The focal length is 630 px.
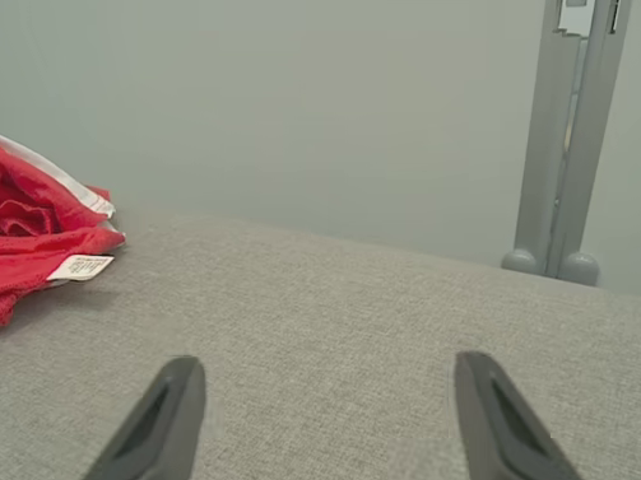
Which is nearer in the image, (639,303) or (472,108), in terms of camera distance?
(639,303)

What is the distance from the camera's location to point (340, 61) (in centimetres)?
74.7

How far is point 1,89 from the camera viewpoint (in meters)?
1.050

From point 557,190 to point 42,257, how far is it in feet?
1.736

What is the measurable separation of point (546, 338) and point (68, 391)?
247 mm

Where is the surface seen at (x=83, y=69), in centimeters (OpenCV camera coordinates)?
(-34.4, -24.5, 94.4)

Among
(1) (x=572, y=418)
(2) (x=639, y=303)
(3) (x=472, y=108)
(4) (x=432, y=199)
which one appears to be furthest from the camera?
(4) (x=432, y=199)

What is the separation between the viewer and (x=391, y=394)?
11.29 inches

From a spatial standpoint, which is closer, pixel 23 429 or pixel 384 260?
pixel 23 429

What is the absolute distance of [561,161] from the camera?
679 millimetres

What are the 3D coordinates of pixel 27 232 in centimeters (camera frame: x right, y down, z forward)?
(-19.6, -0.5, 42.0)

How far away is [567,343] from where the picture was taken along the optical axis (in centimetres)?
32.8

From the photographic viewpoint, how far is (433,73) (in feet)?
2.298

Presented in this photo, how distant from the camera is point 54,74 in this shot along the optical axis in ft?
3.207

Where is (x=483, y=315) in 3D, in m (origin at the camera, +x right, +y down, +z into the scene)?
(0.092, 0.043, 0.354)

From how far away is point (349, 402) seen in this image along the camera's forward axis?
281 millimetres

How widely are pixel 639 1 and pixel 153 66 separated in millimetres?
582

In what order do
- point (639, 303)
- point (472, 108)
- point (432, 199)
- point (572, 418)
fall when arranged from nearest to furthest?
point (572, 418)
point (639, 303)
point (472, 108)
point (432, 199)

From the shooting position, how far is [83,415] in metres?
0.283

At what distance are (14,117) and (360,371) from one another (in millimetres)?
960

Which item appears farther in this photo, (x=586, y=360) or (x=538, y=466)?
(x=586, y=360)

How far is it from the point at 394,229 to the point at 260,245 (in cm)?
35.9

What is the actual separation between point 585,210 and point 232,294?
460 mm
